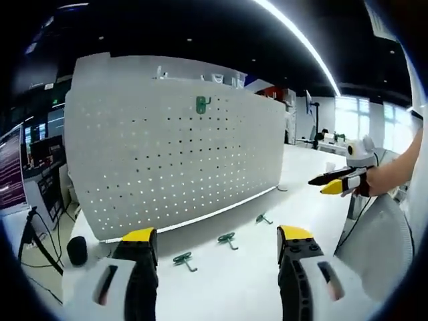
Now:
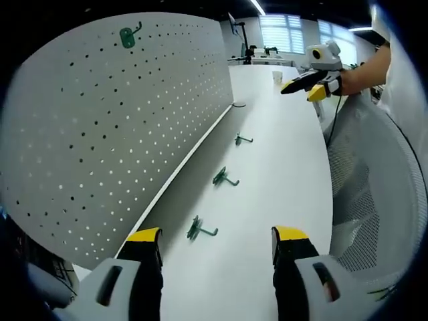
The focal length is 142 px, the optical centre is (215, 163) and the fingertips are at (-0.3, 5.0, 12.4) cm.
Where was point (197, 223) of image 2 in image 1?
[187, 257]
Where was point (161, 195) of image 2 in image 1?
[178, 227]
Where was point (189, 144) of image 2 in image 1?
[220, 204]
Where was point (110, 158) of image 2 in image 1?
[156, 182]
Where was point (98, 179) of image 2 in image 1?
[141, 188]
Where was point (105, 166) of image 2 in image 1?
[150, 184]
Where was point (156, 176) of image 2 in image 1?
[182, 212]
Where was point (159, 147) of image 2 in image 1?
[195, 195]
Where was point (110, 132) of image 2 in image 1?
[165, 165]
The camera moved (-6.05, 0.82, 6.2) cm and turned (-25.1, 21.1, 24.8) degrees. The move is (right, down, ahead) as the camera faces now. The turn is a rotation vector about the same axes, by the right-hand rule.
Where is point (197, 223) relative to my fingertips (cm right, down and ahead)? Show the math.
Match in image 1: (187, 257)
Lens distortion: too large to triangulate
Depth: about 22.9 cm
Right of the camera: about -3.2 cm
Down from the camera: about 10.5 cm
From the fingertips = (right, down, depth) - fingertips = (-3.2, 10.5, 22.9) - (-0.3, 5.0, 12.4) = (-2.9, 5.5, 10.5) cm
Between the fingers? no
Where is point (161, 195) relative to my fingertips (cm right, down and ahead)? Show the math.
Match in image 1: (178, 227)
Lens distortion: too large to triangulate
Depth: about 29.4 cm
Right of the camera: about -12.1 cm
Down from the camera: about 7.2 cm
From the fingertips = (right, down, depth) - fingertips = (-12.1, 7.2, 29.4) - (-0.3, 5.0, 12.4) = (-11.8, 2.2, 17.0) cm
Between the fingers? no
